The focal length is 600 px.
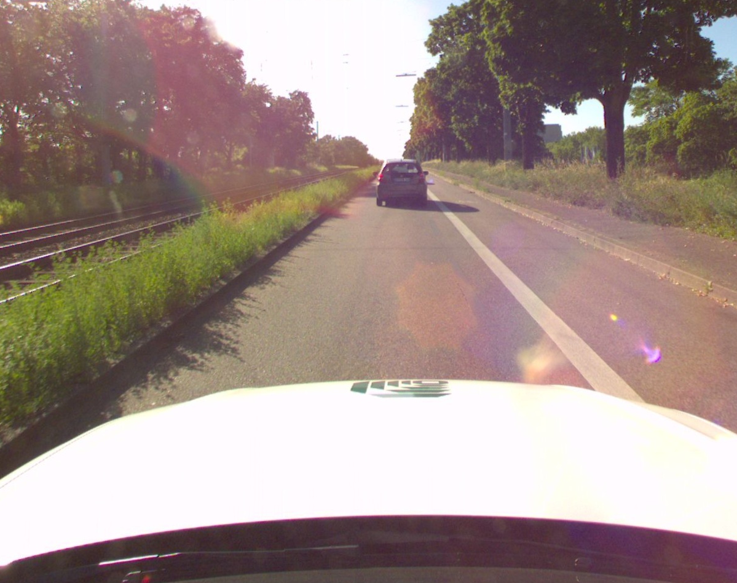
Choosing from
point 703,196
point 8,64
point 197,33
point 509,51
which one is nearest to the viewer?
point 703,196

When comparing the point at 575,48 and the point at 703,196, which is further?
the point at 575,48

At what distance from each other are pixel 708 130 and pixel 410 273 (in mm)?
55567

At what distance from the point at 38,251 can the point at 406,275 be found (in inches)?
290

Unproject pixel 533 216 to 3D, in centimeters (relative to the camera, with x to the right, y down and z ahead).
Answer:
(434, -193, 1536)

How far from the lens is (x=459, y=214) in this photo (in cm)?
1578

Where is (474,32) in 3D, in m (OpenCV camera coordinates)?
(7.14, -16.92, 37.09)

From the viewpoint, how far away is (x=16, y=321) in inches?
186

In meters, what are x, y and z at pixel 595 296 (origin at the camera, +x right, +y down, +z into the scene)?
(2.48, 0.04, 6.56)

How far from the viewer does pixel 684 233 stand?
1014 cm

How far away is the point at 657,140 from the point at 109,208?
52470 millimetres

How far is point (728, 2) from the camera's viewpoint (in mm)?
16885

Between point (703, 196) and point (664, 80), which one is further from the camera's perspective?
point (664, 80)

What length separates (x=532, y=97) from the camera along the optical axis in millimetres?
26823

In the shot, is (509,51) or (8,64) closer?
(509,51)

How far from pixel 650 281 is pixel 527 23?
10966mm

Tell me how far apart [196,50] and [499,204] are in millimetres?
27241

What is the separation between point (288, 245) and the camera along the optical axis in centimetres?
1073

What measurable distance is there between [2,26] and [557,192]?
31.5 metres

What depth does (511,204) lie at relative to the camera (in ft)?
60.8

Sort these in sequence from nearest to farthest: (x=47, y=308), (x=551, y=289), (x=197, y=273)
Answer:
(x=47, y=308) < (x=197, y=273) < (x=551, y=289)

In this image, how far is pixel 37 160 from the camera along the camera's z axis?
4770cm

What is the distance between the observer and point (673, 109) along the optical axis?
57.2 metres
